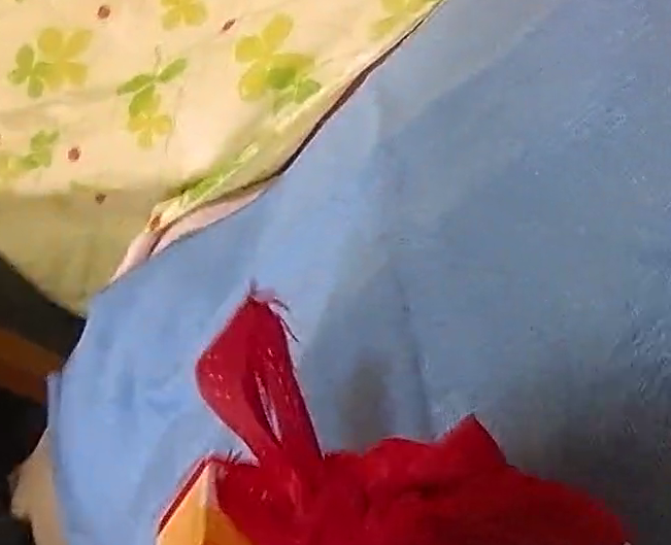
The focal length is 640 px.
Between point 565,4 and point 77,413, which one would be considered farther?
point 77,413

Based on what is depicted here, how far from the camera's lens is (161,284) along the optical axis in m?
0.590

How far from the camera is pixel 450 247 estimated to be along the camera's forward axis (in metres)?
0.244

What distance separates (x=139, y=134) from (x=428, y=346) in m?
0.653

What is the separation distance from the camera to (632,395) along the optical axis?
0.135 m

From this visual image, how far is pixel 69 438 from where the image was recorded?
0.622 m

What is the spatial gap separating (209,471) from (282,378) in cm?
6.7

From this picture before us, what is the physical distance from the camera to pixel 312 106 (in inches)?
25.76

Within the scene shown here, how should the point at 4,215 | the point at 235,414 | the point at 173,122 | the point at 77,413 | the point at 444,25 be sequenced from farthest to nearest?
1. the point at 4,215
2. the point at 173,122
3. the point at 77,413
4. the point at 444,25
5. the point at 235,414

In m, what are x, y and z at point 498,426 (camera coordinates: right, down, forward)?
(0.045, 0.043, 0.168)

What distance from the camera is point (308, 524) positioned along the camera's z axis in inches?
5.10

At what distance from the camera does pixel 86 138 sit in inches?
31.50

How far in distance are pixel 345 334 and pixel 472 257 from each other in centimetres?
7.9

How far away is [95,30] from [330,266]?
682mm

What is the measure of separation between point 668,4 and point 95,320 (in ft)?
1.850

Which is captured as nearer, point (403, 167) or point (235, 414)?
point (235, 414)

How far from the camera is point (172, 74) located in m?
0.772

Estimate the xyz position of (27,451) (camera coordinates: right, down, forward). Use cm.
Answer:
(-59.5, 28.1, 106.1)

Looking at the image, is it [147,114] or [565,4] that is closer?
[565,4]

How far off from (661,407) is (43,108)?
92.7 centimetres

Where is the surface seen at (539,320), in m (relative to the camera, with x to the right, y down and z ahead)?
(0.059, 0.013, 0.178)

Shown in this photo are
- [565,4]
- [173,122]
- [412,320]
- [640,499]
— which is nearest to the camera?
[640,499]

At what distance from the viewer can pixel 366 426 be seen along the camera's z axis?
229 millimetres
